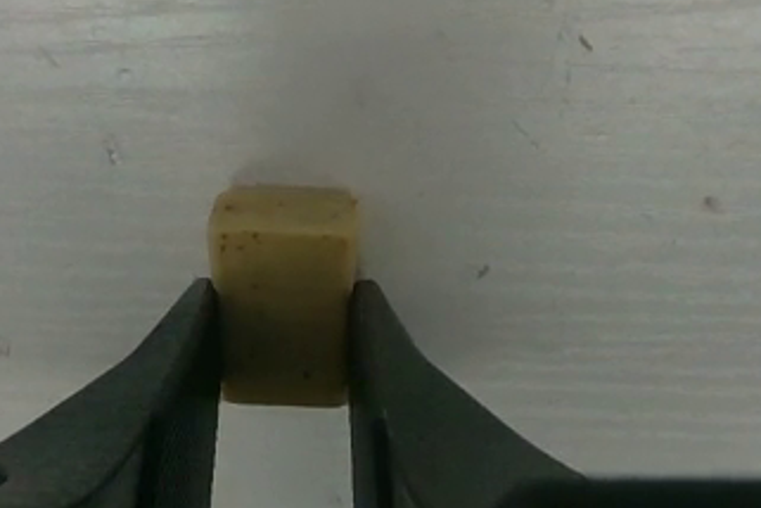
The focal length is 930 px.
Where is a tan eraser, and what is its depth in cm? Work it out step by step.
Location: (283, 243)
Endpoints: (283, 188), (283, 404)
Apparent span = 404 − 188 = 216 px
Physical span ≈ 3.4 cm
Distance from the camera = focal length × physical span / apparent span = 930 × 3.4 / 216 = 14.6 cm
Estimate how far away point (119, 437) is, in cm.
8.7
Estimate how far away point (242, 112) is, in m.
0.140
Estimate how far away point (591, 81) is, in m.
0.133
